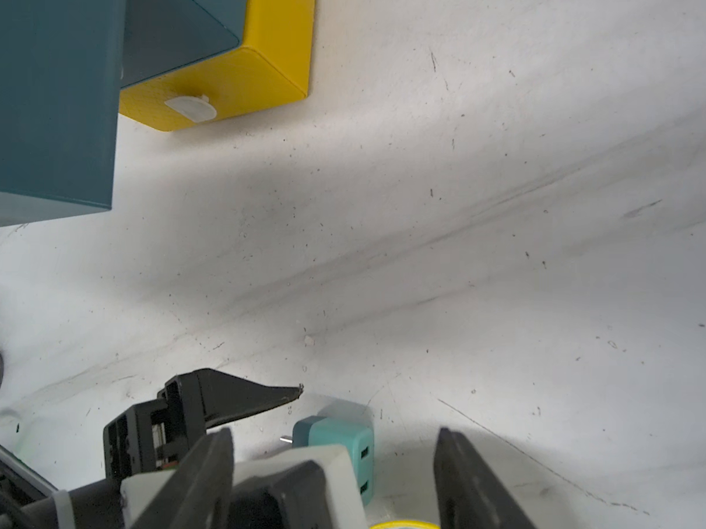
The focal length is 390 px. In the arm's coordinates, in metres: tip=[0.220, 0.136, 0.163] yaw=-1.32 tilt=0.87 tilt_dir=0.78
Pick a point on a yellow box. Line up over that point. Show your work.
Yellow box: pixel (252, 78)
Spot straight below the gripper: (470, 391)
Error right in the image ≈ -0.130 m
Error up in the image ≈ 0.198 m
Image right, in the arm's axes = (cos(yaw), sin(yaw)) = (cos(-1.32), sin(-1.32)) = (0.248, -0.969)
Image up, in the arm's axes = (-sin(yaw), cos(yaw)) = (0.969, 0.248)
Move = error right × image right + error up × image up = -0.130 × (0.248, -0.969) + 0.198 × (0.969, 0.248) = (0.160, 0.175) m
New position = tip + move = (0.220, 0.136) + (0.160, 0.175) = (0.380, 0.311) m
Length of the move = √(0.160² + 0.175²) = 0.237 m
Lined up to begin with (within 0.02 m)? 0.237 ≥ 0.02, so no
